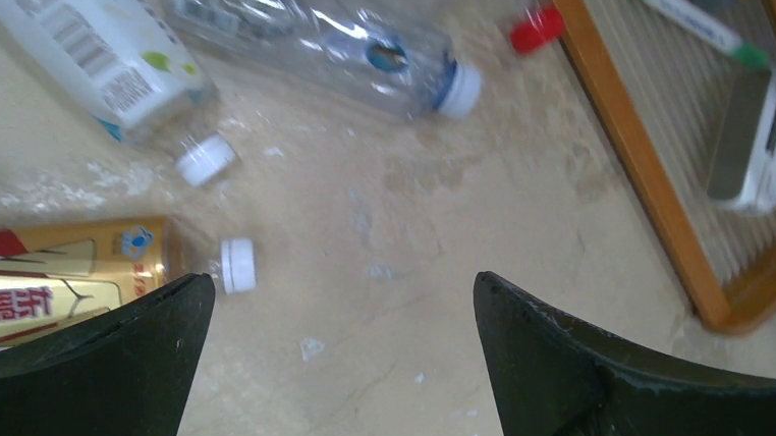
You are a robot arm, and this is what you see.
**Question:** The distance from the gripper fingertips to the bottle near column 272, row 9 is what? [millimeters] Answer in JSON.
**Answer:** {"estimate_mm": 157}

